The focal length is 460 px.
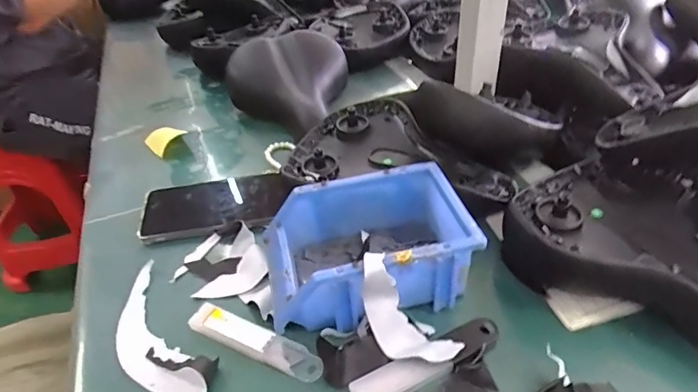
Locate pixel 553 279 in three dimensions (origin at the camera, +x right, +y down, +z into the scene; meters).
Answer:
(0.183, 0.074, 0.409)

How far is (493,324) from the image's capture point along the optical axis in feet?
1.25

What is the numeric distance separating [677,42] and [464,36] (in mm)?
344

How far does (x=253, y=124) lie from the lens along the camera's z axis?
2.393 ft

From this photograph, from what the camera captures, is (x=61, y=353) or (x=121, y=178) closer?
(x=121, y=178)

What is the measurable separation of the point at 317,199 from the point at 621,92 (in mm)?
371

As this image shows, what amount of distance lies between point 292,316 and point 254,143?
0.35 m

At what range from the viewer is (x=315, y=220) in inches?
18.11

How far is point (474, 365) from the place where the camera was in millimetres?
363

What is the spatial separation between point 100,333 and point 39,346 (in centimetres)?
58.2

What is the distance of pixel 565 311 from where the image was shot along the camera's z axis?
396 mm

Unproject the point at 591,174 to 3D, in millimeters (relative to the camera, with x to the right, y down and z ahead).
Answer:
(251, -22, 474)

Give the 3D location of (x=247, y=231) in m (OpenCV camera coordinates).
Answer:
(-0.109, 0.038, 0.494)

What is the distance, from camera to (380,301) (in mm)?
376

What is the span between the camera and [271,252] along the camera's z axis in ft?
1.46

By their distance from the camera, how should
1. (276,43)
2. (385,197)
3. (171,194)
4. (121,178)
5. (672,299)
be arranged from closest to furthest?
(672,299) < (385,197) < (171,194) < (121,178) < (276,43)

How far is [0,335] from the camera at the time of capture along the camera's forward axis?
2.787ft

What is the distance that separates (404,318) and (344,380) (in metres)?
0.07

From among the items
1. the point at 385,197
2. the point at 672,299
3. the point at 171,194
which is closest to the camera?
the point at 672,299

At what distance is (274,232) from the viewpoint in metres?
0.45

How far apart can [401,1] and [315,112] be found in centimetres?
41.8

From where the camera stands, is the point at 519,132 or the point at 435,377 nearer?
the point at 435,377
